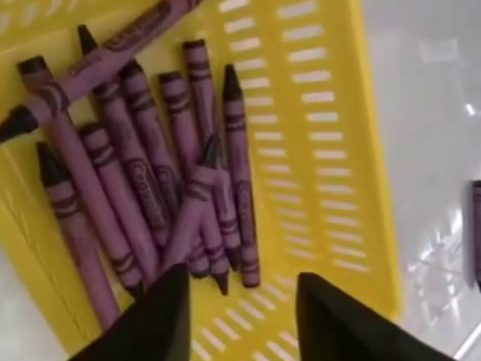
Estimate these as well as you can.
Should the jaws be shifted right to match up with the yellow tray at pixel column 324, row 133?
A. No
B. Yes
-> B
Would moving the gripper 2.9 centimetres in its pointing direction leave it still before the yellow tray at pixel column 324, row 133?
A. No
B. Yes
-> B
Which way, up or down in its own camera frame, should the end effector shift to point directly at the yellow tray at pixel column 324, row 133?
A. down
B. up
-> B
